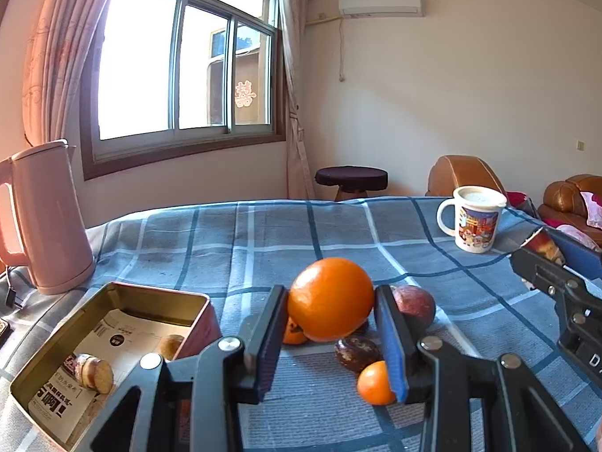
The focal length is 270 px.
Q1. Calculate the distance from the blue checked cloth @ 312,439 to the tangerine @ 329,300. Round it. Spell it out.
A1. Thirteen centimetres.

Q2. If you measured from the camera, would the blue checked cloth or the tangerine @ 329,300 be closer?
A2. The tangerine.

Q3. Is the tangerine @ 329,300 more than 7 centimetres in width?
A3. No.

